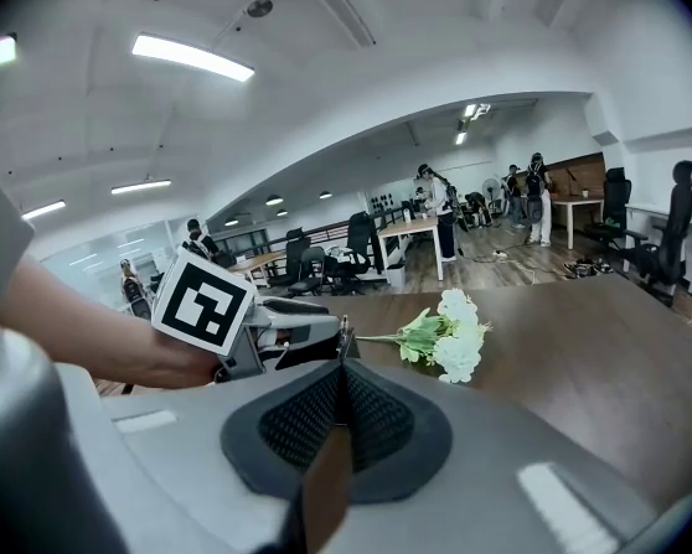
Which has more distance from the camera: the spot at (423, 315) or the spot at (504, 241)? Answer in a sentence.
Between the spot at (504, 241) and the spot at (423, 315), the greater distance from the camera belongs to the spot at (504, 241).
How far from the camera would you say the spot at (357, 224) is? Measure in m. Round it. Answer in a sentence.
The range from the camera to the spot at (357, 224) is 2.5 meters.
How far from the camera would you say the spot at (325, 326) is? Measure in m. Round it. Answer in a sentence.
The distance between the lens and the spot at (325, 326) is 0.2 meters.
